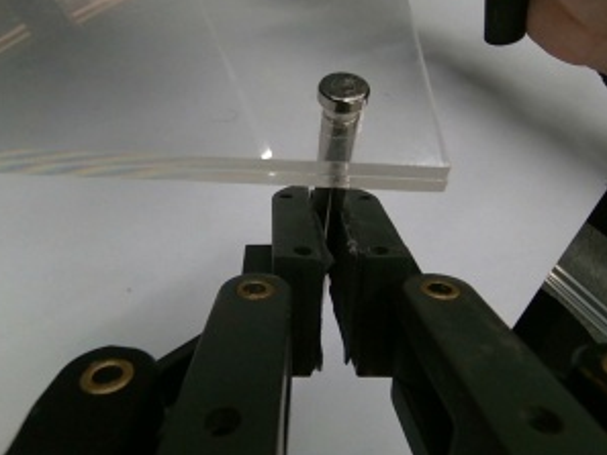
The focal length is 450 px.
I'm wondering how far the surface at (x=74, y=80) is from the surface at (x=477, y=131). A rough figure will do.
0.21 meters
If you stretched a string from the surface at (x=285, y=96) straight to the surface at (x=197, y=249), how long would it be? A rough figure will do.
0.10 meters
Please tell me the depth of the surface at (x=215, y=100) as seen from the camera. A rough figure will do.
0.20 meters
Is the surface at (x=285, y=96) less than 0.11 meters out from the lens? True or false?
False
Depth estimate for the surface at (x=477, y=131), please. A rough figure will do.
0.26 meters
